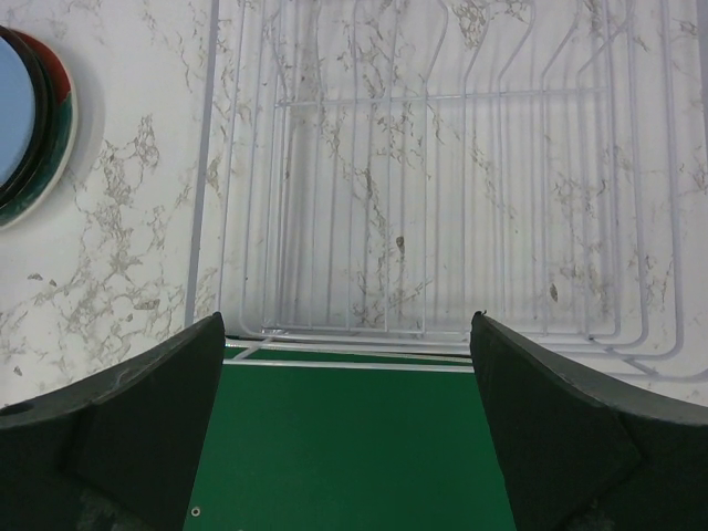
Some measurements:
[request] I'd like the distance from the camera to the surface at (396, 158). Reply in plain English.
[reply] Close to 38 centimetres.
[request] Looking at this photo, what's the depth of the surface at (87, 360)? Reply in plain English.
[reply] About 40 centimetres from the camera.
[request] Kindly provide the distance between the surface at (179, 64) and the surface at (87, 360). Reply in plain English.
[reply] About 30 centimetres apart.
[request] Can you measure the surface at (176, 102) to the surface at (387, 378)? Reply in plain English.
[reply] 33 centimetres or so.
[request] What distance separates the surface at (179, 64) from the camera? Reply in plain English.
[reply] Depth: 43 centimetres.
